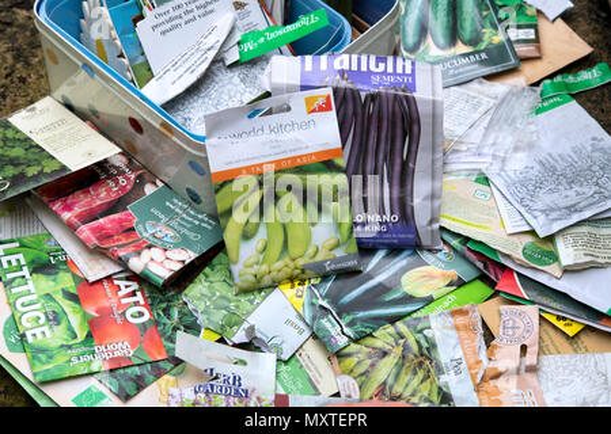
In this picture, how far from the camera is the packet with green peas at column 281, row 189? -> about 0.809 m
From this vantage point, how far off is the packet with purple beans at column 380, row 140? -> about 0.823 m
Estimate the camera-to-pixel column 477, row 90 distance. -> about 0.943 m
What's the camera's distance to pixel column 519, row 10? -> about 1.006 m
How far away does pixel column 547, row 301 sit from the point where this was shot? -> about 0.809 m
